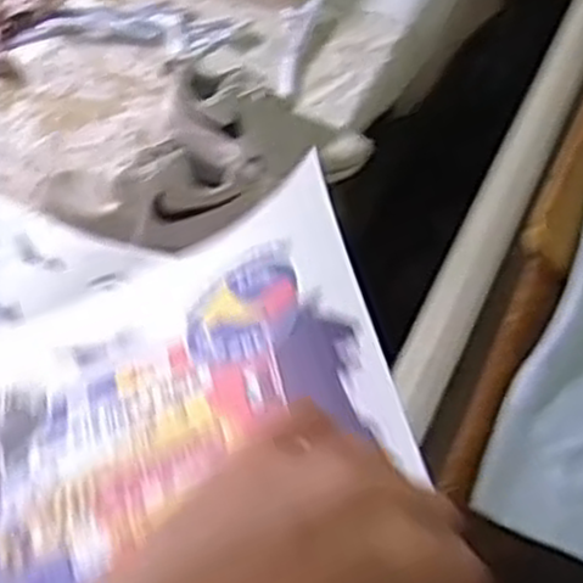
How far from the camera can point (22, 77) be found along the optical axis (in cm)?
115.7

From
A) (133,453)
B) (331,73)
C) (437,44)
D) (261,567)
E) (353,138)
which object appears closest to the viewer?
(261,567)

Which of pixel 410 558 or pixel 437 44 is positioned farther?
pixel 437 44

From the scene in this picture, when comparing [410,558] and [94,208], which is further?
[94,208]

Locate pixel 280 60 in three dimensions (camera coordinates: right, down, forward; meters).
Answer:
(-0.014, -0.305, 1.219)

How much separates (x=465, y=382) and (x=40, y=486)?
27.1cm

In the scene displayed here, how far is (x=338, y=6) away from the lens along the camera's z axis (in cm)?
132.4

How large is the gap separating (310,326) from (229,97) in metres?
0.585

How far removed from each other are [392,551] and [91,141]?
906 millimetres

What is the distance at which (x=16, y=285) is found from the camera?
0.823 meters

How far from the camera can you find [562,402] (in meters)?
0.615

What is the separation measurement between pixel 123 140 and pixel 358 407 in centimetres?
70.7

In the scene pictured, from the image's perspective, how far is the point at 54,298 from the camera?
81.0 centimetres

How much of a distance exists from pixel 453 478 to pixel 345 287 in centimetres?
14.9

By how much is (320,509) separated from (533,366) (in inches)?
15.91

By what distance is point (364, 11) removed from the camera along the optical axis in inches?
51.41

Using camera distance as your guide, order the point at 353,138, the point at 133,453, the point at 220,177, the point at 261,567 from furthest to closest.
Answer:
the point at 353,138
the point at 220,177
the point at 133,453
the point at 261,567

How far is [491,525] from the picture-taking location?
0.550 m

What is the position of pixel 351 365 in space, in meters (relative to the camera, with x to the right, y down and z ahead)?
(0.028, 0.034, 0.454)

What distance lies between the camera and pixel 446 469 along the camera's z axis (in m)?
0.570

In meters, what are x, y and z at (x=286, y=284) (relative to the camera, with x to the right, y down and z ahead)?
(-0.003, -0.005, 0.529)

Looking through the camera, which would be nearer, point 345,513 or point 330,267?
point 345,513

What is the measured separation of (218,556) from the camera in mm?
242
